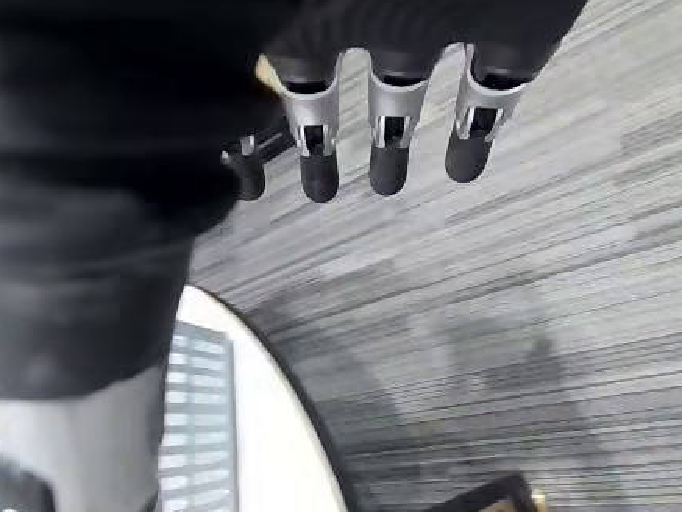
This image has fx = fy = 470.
[request] Could you estimate how far pixel (53,497) is from the camera?
Options: 11 centimetres | 7 centimetres
[reply] 7 centimetres
[request] Work out whether pixel (169,327) or pixel (303,248) is the more distant one.
Options: pixel (303,248) | pixel (169,327)
[reply] pixel (303,248)
[request] How much further from the lens than pixel (28,355) is pixel (365,323)?
Options: 23 centimetres | 48 centimetres | 69 centimetres | 33 centimetres
[reply] 69 centimetres
[request] How far is pixel (53,497) to pixel (365,323)?
Options: 69 centimetres | 126 centimetres | 422 centimetres | 231 centimetres
[reply] 69 centimetres
[request] Hey, which is nearer the camera, pixel (451,272) or pixel (484,113)?
Options: pixel (484,113) | pixel (451,272)
[reply] pixel (484,113)
[request] Using depth, how far is pixel (303,248) from pixel (169,327)?
Options: 79 centimetres | 33 centimetres | 51 centimetres
[reply] 79 centimetres
